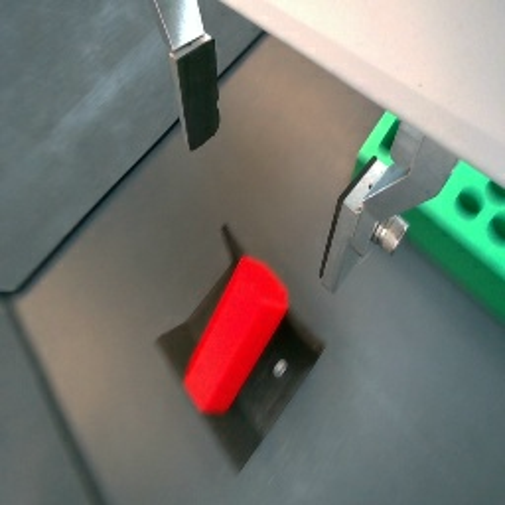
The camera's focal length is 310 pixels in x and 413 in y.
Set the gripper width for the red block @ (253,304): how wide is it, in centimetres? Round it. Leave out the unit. 5
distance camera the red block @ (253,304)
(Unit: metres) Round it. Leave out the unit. 0.23
